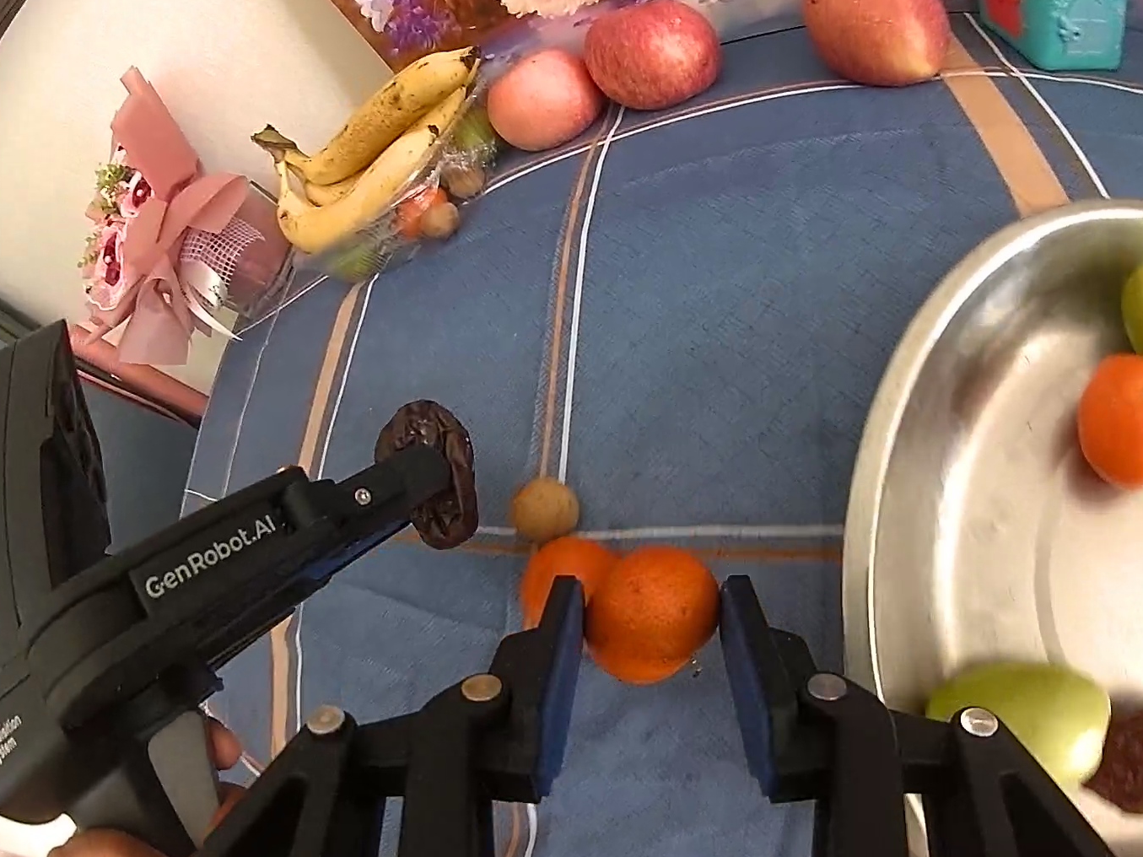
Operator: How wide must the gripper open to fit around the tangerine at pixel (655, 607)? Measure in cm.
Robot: It's about 3.4 centimetres across.
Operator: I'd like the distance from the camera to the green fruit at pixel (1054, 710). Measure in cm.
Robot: 8.3 centimetres or so.
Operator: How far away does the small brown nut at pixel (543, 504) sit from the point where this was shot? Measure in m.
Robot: It's roughly 0.182 metres from the lens.
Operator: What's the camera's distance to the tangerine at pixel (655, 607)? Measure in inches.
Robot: Approximately 4.3 inches.
